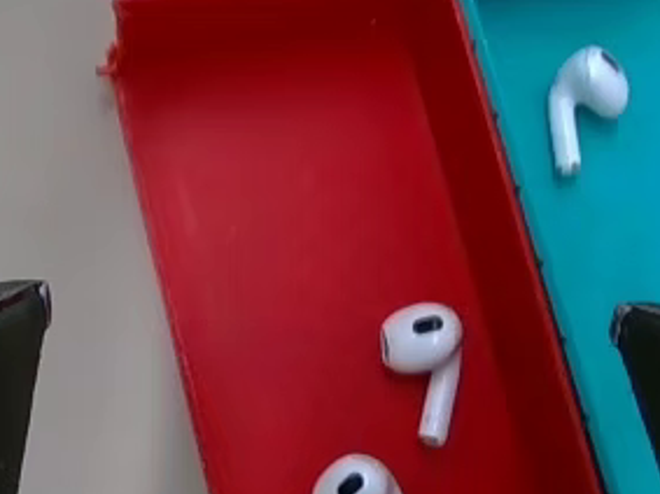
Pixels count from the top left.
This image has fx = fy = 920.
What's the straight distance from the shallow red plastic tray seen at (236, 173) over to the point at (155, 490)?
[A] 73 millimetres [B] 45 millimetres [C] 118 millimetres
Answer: A
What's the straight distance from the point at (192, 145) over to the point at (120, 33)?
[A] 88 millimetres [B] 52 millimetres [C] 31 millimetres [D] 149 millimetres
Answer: C
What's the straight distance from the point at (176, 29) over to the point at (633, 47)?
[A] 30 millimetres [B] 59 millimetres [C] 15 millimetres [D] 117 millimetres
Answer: D
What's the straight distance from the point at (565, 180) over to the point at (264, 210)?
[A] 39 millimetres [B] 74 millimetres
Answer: B
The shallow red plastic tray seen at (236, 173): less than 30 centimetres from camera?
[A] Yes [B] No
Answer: A
